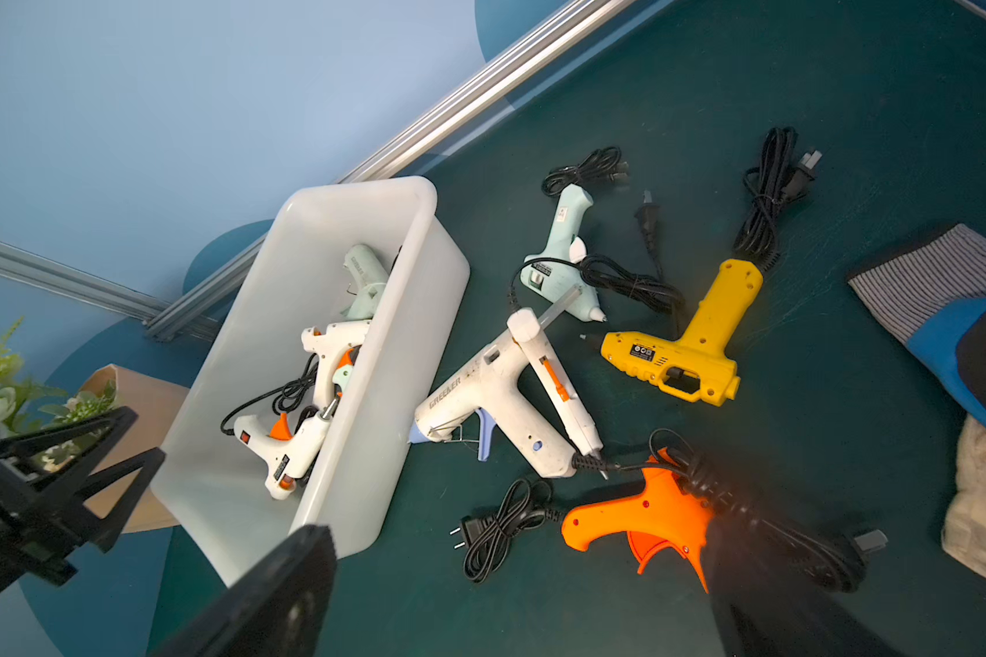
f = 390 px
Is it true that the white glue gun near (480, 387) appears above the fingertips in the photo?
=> Yes
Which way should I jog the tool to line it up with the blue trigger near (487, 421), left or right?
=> Left
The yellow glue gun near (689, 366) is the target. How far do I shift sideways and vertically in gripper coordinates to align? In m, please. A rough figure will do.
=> Right 0.14 meters; down 0.07 meters
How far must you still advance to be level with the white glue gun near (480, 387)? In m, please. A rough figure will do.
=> 0.26 meters
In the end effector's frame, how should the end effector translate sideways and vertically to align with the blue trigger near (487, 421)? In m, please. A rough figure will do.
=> Left 0.02 meters; down 0.17 meters
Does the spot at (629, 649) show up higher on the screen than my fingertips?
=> No
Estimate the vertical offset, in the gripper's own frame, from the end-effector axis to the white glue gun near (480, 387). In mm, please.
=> Down 130 millimeters
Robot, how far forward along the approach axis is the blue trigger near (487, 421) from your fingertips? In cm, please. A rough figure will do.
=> 25 centimeters
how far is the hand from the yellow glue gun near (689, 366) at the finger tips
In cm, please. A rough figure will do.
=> 26 centimeters
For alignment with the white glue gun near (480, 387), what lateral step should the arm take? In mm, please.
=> Left 31 millimeters
